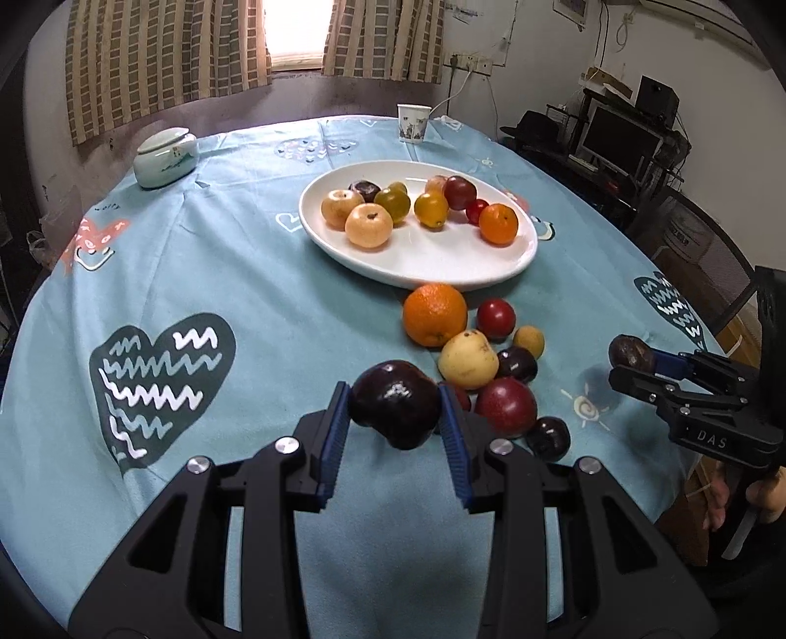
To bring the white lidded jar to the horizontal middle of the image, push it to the right.
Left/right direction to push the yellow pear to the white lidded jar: left.
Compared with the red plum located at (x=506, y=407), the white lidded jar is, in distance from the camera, farther.
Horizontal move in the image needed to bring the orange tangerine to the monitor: right.
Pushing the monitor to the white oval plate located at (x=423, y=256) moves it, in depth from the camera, closer
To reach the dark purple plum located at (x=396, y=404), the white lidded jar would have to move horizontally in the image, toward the right.
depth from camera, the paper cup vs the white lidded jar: farther
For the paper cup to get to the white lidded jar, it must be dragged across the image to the left.
